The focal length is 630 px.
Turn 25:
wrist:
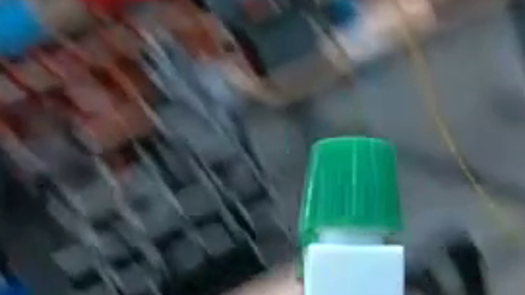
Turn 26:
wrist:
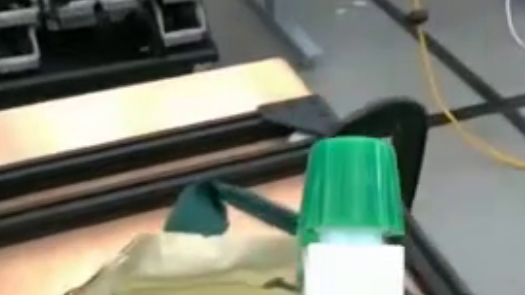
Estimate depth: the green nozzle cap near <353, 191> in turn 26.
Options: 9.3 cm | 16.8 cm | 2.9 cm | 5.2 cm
9.3 cm
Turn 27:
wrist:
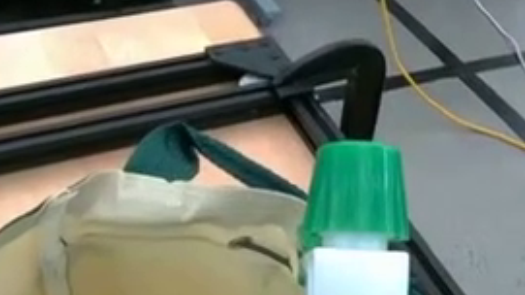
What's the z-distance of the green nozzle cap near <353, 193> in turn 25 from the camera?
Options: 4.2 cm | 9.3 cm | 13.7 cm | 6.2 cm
9.3 cm
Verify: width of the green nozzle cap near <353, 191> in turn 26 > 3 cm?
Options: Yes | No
No
